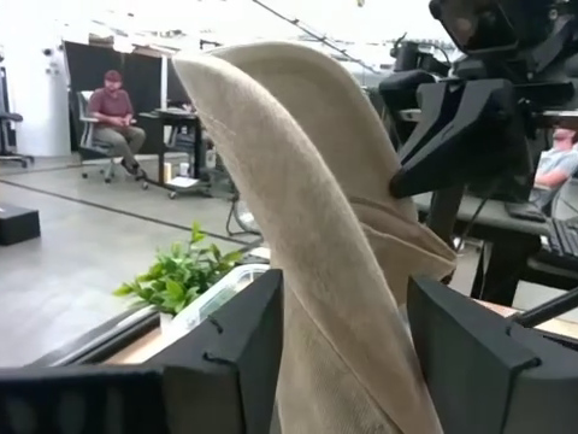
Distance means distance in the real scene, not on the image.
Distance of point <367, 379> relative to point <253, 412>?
43 mm
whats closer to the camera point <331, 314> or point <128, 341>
point <331, 314>
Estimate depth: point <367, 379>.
103 mm
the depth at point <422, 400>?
98 mm
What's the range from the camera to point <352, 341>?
103 mm
